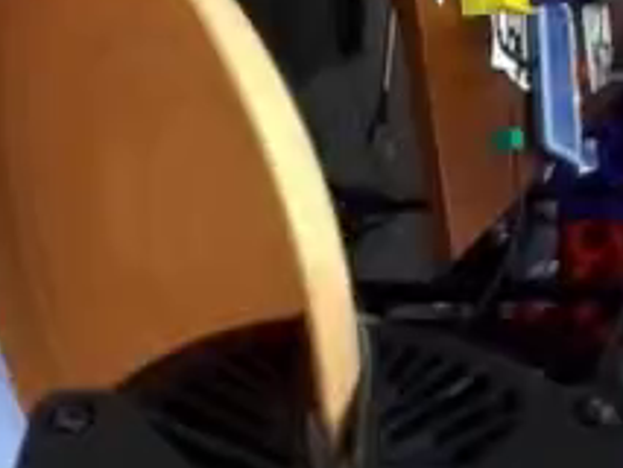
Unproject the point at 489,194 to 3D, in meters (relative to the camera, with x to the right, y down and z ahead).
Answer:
(0.281, -0.062, 1.684)

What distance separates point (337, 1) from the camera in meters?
3.082

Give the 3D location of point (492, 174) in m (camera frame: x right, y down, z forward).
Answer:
(0.289, -0.096, 1.707)

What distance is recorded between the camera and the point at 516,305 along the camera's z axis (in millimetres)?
2489

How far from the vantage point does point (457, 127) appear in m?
1.571

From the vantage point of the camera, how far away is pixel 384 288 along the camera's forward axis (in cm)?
266.9

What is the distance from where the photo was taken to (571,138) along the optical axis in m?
2.044

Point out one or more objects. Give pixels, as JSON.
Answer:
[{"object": "plate", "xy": [153, 127]}]

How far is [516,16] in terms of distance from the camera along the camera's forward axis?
5.644 ft

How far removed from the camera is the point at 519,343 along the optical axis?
8.112 feet

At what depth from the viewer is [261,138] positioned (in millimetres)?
179
